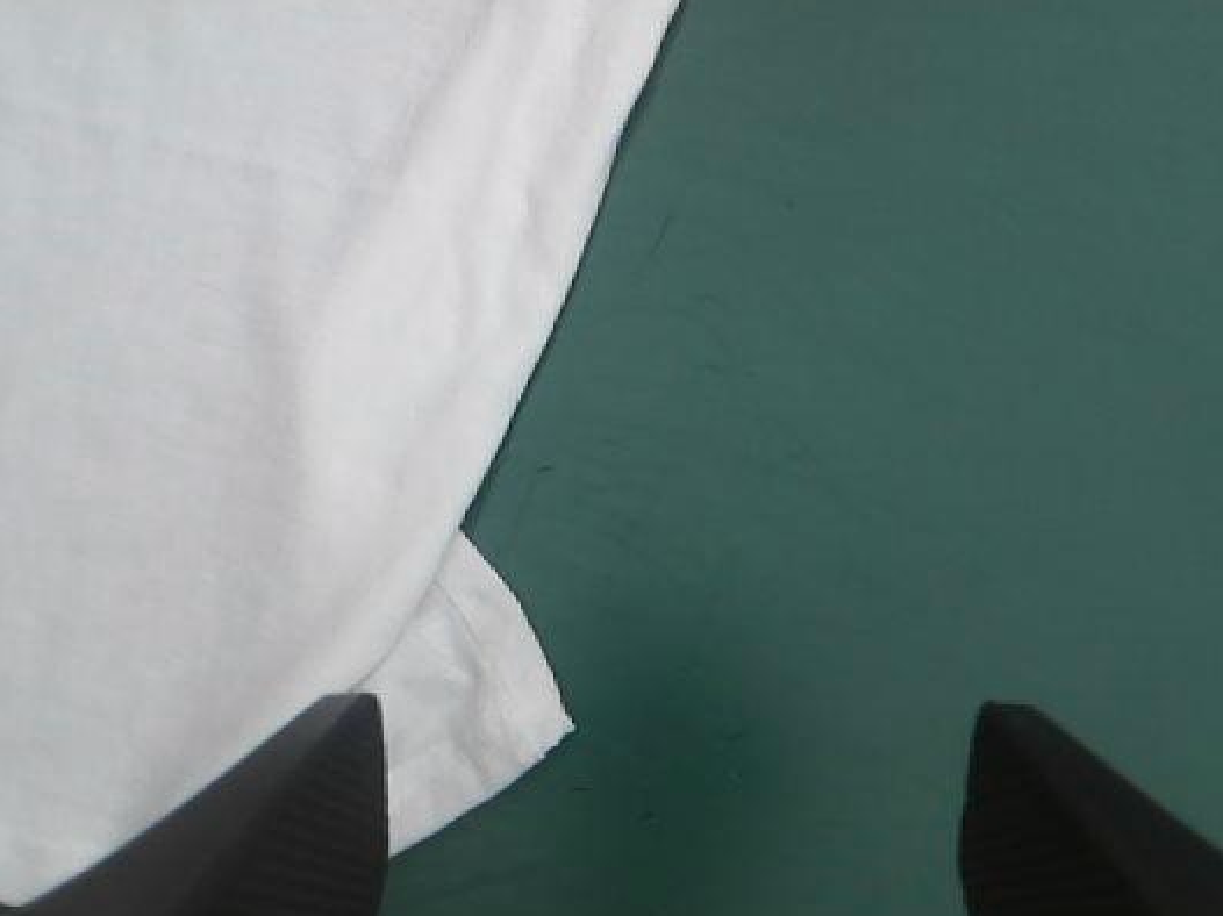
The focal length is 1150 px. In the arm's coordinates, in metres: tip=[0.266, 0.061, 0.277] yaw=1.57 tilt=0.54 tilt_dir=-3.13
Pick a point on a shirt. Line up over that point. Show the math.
Shirt: pixel (203, 324)
Where the gripper would land: (670, 724)
Offset right in the image ≈ -0.133 m
Offset up in the image ≈ 0.108 m
Image right, in the arm's axes = (cos(yaw), sin(yaw)) = (cos(1.57), sin(1.57)) = (0.001, 1.000)
Image up, in the arm's axes = (-sin(yaw), cos(yaw)) = (-1.000, 0.001)
Move = offset right × image right + offset up × image up = -0.133 × (0.001, 1.000) + 0.108 × (-1.000, 0.001) = (-0.108, -0.133) m
Goal = tip + move = (0.266, 0.061) + (-0.108, -0.133) = (0.158, -0.072) m
Length of the move = √((-0.108)² + (-0.133)²) = 0.171 m
Already lined up (within 0.02 m)? 0.171 ≥ 0.02, so no
